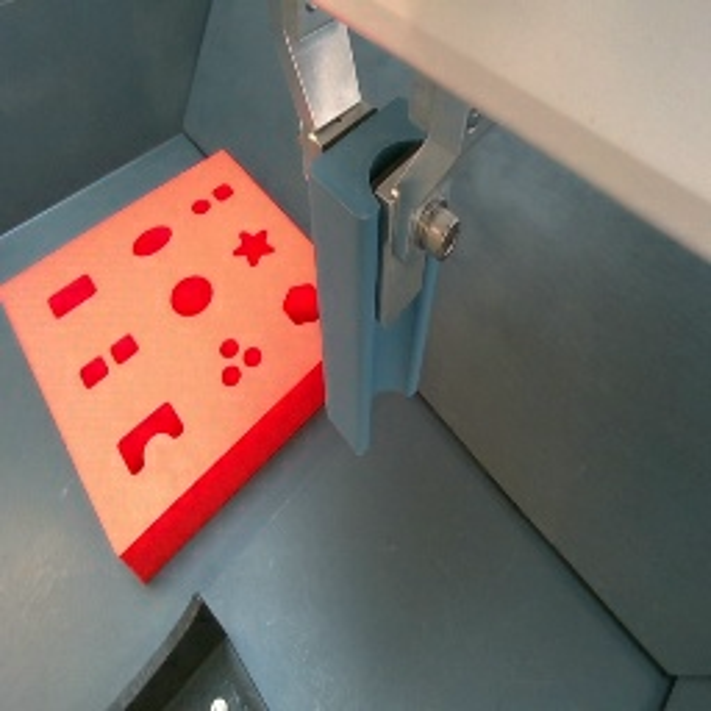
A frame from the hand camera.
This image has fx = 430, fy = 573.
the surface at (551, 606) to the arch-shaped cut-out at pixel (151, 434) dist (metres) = 0.302
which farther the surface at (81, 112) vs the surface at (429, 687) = surface at (81, 112)
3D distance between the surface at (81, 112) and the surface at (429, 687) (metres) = 0.536
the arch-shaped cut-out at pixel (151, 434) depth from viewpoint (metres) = 0.308
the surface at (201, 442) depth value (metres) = 0.305
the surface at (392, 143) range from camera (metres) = 0.128
